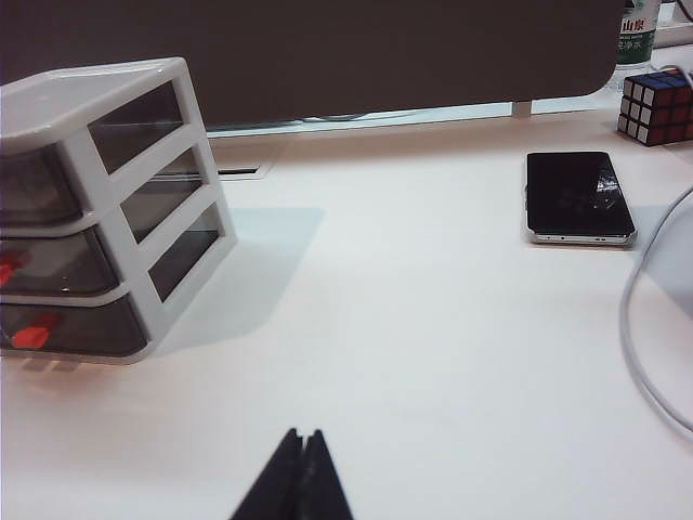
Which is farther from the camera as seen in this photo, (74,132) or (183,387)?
(183,387)

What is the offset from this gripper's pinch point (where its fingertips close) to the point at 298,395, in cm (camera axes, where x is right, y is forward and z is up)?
(-2.3, 19.1, -4.3)

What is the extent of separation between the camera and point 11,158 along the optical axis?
248mm

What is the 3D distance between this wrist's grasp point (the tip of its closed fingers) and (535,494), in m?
0.170

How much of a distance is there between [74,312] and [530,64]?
0.531 meters

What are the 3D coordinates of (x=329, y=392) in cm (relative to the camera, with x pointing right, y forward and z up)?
(-1.3, 28.7, -7.8)

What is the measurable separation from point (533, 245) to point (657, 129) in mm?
241

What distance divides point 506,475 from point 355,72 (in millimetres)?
508

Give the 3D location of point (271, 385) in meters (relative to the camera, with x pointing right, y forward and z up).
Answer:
(-0.049, 0.297, -0.076)

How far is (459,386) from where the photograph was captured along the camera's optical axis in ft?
0.915

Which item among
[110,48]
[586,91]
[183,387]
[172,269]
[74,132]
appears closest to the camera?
[74,132]

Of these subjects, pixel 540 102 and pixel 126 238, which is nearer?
pixel 126 238

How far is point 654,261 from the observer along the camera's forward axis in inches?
13.84

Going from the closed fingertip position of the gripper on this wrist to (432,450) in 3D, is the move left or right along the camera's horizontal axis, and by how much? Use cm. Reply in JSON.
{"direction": "right", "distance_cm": 4.9}

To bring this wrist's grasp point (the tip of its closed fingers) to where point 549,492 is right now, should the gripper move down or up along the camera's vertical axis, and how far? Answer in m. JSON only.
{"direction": "down", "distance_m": 0.068}

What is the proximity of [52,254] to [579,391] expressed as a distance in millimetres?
304

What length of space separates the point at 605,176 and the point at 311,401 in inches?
13.32

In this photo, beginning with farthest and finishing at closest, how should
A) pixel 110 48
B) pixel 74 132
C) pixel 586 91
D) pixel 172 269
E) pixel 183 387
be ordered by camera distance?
pixel 110 48 > pixel 586 91 > pixel 172 269 > pixel 183 387 > pixel 74 132

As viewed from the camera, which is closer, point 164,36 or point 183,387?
point 183,387

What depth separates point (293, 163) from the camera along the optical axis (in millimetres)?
598

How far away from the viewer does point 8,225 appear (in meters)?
0.277

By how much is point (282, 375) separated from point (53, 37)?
617mm

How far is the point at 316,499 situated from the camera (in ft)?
0.259

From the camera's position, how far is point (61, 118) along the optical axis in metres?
0.259

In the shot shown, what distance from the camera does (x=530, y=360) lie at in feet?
0.949

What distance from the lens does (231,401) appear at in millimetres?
290

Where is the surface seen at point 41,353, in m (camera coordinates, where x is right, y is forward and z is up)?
(-0.214, 0.341, -0.066)
